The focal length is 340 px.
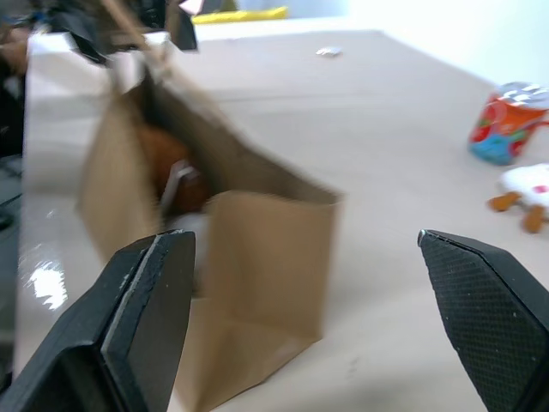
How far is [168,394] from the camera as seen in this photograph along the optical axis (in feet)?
0.238

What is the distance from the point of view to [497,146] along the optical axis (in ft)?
1.312

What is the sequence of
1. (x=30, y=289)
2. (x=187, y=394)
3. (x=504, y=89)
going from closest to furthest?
(x=187, y=394), (x=30, y=289), (x=504, y=89)

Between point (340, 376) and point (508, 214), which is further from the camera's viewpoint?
point (508, 214)

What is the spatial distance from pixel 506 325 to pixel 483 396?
0.019m

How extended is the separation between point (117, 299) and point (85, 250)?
24.7cm

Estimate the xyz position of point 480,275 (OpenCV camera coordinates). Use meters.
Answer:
(0.046, 0.015, 0.073)

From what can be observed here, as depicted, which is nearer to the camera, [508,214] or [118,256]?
[118,256]

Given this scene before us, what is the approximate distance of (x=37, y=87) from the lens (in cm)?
48.1

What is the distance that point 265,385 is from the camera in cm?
20.1

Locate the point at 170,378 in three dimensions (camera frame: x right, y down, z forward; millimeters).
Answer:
(-22, 38, 74)

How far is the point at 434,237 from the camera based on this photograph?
95 mm

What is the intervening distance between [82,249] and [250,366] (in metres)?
0.172

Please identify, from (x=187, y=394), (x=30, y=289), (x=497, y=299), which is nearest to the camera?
(x=497, y=299)

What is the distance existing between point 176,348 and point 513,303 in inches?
2.79

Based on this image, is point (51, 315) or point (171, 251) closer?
point (171, 251)

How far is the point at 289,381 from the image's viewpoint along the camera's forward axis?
0.203 metres

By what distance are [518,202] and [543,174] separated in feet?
0.112

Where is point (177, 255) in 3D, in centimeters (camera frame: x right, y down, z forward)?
(-2.2, 1.2, 8.2)

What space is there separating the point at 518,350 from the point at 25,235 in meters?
0.335

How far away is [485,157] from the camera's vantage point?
0.412m

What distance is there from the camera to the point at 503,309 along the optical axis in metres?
0.067

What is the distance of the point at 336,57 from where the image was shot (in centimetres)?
67.4
